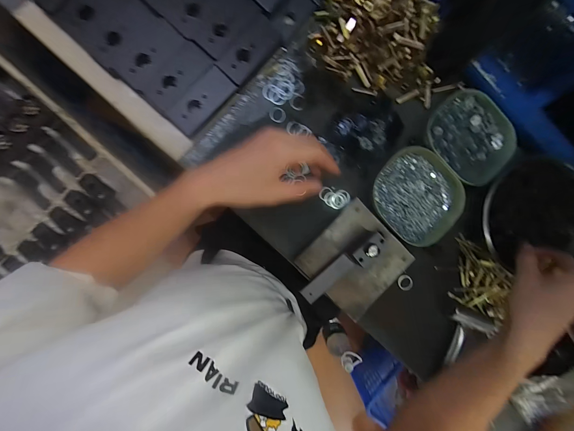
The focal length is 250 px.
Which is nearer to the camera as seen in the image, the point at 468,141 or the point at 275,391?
the point at 275,391

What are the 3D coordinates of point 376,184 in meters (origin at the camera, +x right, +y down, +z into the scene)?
(0.151, -0.052, 0.417)

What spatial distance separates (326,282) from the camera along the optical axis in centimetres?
40.5

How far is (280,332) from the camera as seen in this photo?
0.38m

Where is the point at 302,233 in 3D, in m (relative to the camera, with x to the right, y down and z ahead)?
(0.025, 0.030, 0.415)

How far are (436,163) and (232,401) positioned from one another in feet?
1.47

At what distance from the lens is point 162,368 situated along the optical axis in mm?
209

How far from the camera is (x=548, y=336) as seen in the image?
1.075 feet

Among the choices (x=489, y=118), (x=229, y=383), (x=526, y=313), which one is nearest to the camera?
(x=229, y=383)

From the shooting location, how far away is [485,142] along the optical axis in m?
0.44

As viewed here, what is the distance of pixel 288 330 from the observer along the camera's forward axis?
39.9 cm

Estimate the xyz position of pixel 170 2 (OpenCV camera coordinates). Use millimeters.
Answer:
(-171, -313, 363)

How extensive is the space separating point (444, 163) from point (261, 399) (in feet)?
1.42

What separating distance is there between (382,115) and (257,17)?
0.817 ft

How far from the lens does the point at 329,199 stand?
42.7cm

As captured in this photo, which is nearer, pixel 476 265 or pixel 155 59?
pixel 155 59

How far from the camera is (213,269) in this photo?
1.526 ft

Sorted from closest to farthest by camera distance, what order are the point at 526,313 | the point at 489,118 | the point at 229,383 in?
the point at 229,383 < the point at 526,313 < the point at 489,118

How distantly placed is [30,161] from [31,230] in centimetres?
15.2

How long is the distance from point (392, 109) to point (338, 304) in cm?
34.2

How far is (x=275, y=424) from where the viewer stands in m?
0.22

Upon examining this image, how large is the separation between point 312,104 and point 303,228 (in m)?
0.21

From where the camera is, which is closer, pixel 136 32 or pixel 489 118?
pixel 136 32
